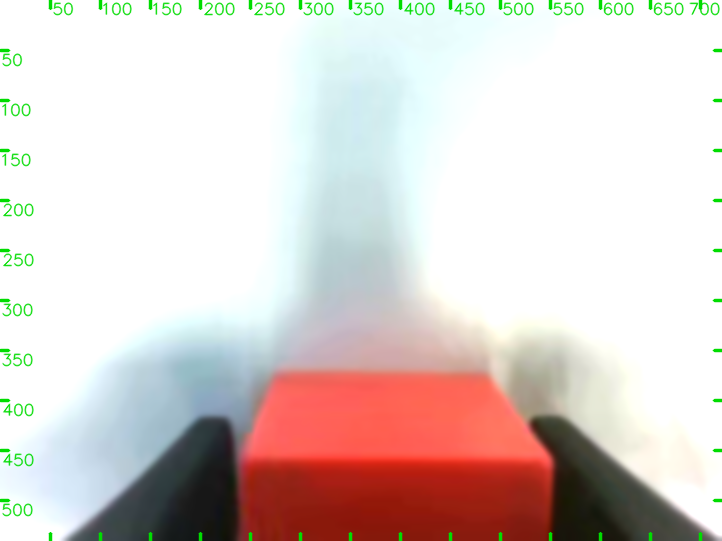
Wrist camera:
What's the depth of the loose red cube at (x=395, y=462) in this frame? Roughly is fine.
89 mm
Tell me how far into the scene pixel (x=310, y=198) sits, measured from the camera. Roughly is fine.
120 mm
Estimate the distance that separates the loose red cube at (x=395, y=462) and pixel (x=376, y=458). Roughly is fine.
3 mm
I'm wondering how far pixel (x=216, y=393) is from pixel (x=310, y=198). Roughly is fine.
49 mm
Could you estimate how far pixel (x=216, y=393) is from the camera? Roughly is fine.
126 mm
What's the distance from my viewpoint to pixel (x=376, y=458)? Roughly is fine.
89 mm
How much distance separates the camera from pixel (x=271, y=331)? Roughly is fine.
124 mm
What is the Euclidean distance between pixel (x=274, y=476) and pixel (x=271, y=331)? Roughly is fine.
41 mm
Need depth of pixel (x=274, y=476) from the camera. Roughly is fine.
88 mm
